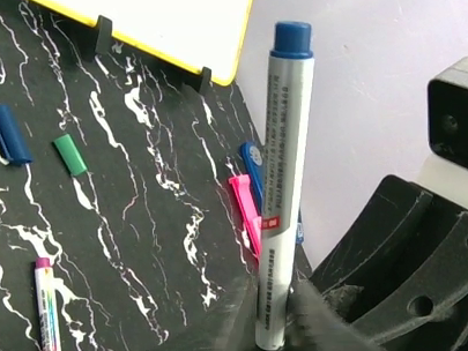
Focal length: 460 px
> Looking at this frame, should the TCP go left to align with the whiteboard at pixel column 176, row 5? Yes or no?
Yes
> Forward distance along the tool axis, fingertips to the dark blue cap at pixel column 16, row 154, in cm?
15.5 centimetres
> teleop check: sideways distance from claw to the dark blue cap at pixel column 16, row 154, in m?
0.177 metres to the left
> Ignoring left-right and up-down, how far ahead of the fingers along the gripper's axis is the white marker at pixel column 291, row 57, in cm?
1.4 centimetres
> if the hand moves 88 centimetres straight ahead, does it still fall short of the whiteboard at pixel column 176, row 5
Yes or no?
No
